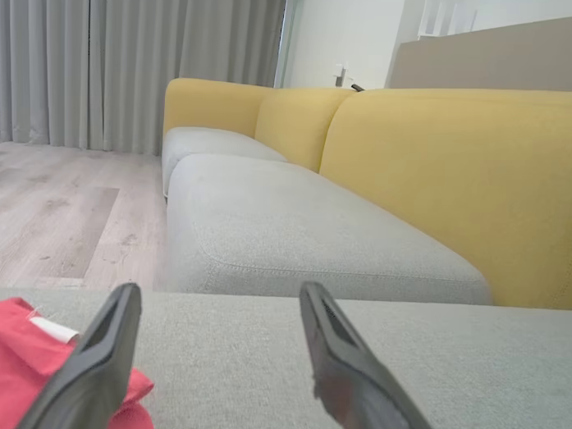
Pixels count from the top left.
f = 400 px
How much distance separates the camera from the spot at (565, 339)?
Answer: 47 centimeters.
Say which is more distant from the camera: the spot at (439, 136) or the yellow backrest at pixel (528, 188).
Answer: The spot at (439, 136).
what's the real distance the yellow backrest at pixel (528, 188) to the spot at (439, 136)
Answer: 30 centimeters.
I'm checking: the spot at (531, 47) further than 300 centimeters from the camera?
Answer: No.
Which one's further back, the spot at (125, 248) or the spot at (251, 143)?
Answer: The spot at (251, 143).
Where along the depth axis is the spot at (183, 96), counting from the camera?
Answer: 283 centimeters.
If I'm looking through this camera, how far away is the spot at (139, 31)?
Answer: 322 centimeters.
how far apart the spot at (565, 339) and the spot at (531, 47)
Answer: 105 centimeters.
